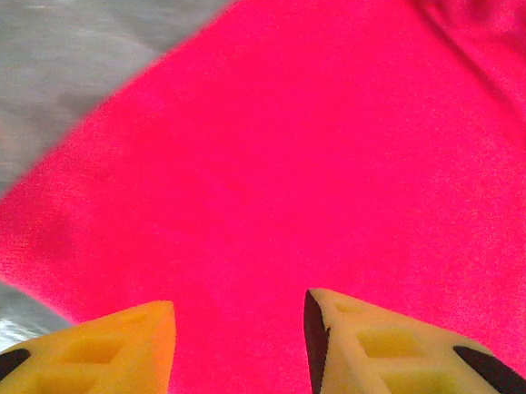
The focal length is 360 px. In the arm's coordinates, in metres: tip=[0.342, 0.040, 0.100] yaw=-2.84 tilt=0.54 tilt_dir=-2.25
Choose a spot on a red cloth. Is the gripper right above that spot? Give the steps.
Red cloth: pixel (293, 140)
Spot straight below the gripper: (158, 222)
Error right in the image ~ 0.076 m
Error up in the image ~ 0.037 m
Image right, in the arm's axes = (cos(yaw), sin(yaw)) = (cos(-2.84), sin(-2.84)) = (-0.955, -0.297)
Image up, in the arm's axes = (-sin(yaw), cos(yaw)) = (0.297, -0.955)
Move = error right * image right + error up * image up = 0.076 * (-0.955, -0.297) + 0.037 * (0.297, -0.955) = (-0.062, -0.058) m
New position = tip + move = (0.342, 0.040) + (-0.062, -0.058) = (0.280, -0.018) m
Distance to move = sqrt((-0.062)**2 + (-0.058)**2) = 0.085 m
Lined up (within 0.02 m)? 0.085 >= 0.02, so no
